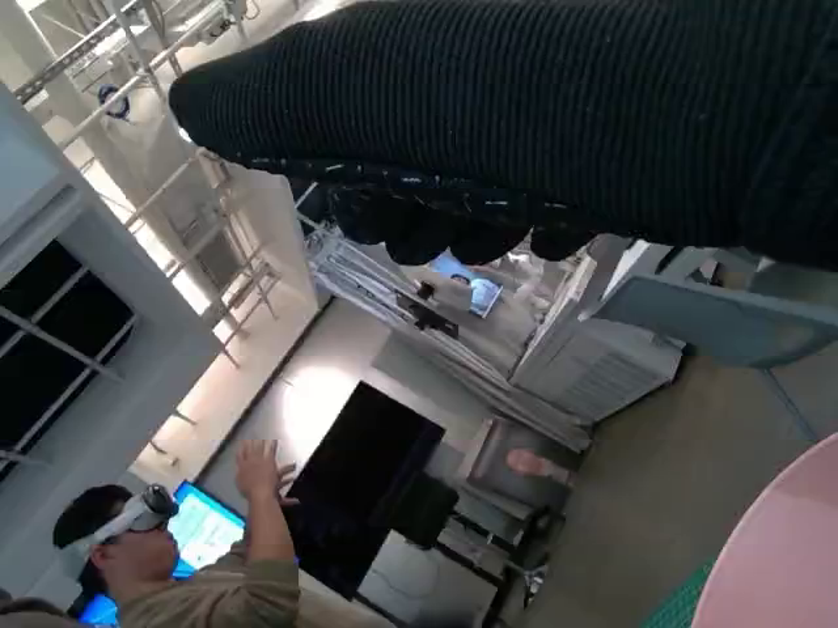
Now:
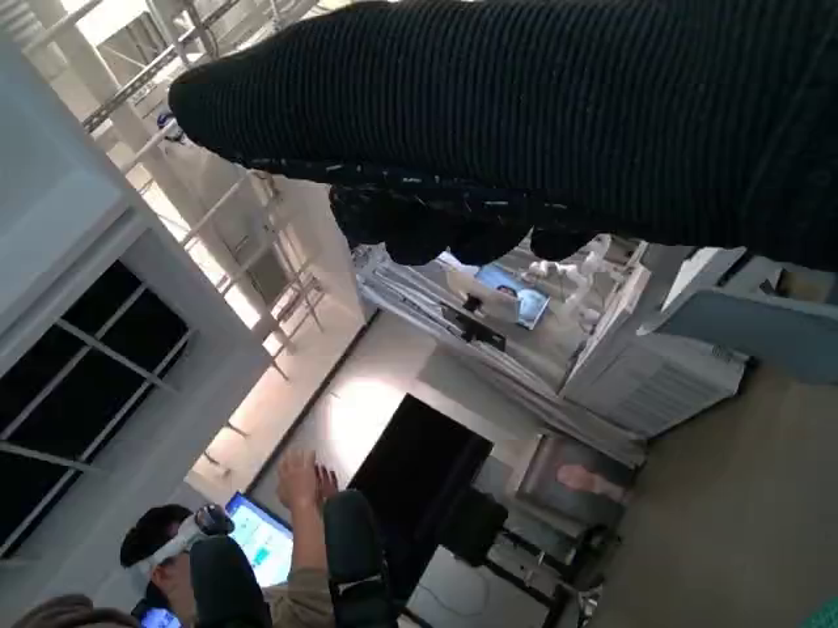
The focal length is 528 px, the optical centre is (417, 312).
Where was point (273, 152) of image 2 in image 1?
on the gripper
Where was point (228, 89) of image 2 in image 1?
on the gripper
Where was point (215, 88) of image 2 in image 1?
on the gripper
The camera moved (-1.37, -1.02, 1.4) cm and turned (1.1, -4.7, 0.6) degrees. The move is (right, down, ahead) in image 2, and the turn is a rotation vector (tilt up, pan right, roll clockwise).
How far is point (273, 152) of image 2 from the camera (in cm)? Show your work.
Same point in image 1: it moves with the camera, so can't triangulate
Depth ≈ 8.5 cm
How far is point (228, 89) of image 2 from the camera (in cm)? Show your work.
Same point in image 1: it moves with the camera, so can't triangulate
Depth ≈ 8.4 cm
